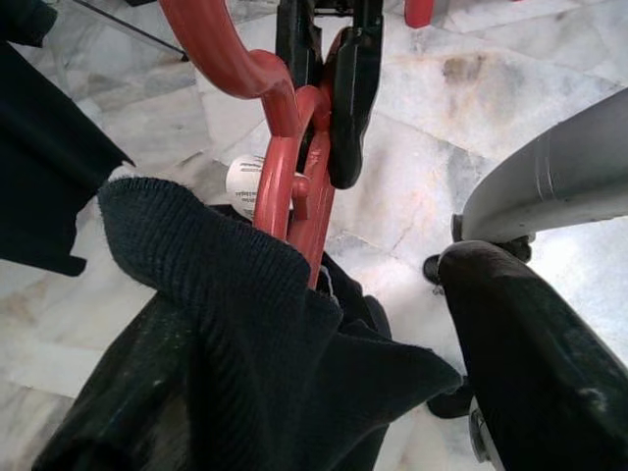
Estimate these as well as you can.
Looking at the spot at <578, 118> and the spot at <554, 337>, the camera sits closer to the spot at <554, 337>.
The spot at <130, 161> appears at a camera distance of 88.2 cm.
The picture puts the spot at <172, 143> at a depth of 108.6 cm.
